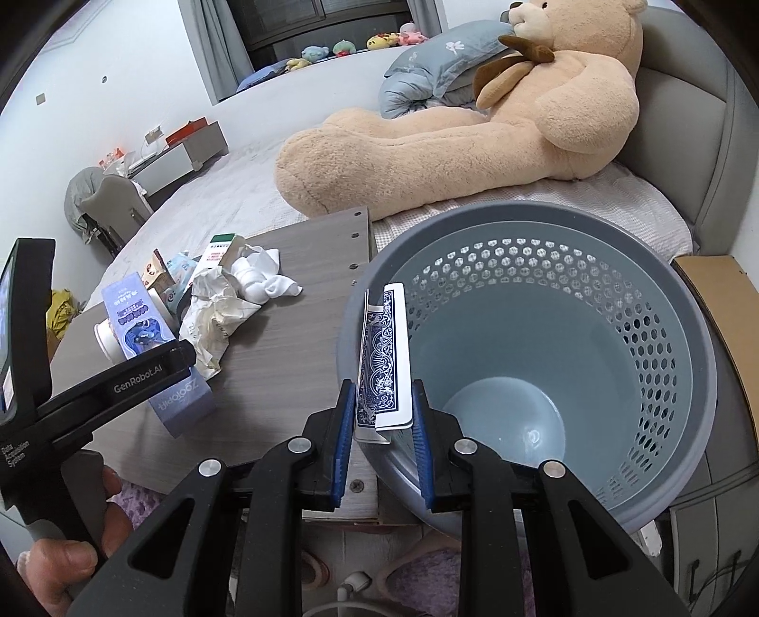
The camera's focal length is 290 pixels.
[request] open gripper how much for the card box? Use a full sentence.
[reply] To grasp the card box, the gripper must open about 24 mm.
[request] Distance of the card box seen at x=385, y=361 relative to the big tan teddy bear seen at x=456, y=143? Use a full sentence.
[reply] The actual distance between the big tan teddy bear and the card box is close to 456 mm.
